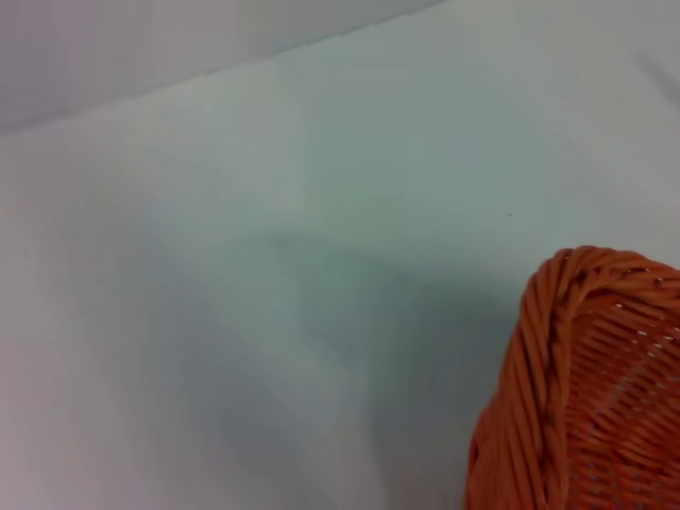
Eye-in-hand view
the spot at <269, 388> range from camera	281 mm
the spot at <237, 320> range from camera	294 mm
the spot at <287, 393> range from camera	282 mm
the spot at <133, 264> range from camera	298 mm
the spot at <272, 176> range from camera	340 mm
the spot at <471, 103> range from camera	397 mm
